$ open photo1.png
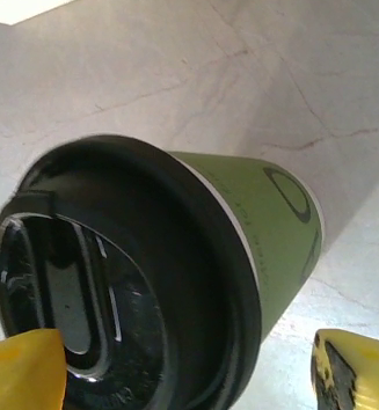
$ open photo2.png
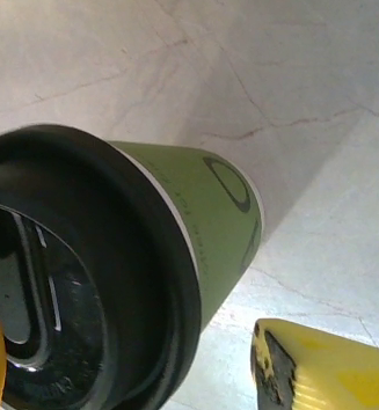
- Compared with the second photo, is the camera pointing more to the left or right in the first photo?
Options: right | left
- left
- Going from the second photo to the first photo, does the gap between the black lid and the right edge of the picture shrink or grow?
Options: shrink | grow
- shrink
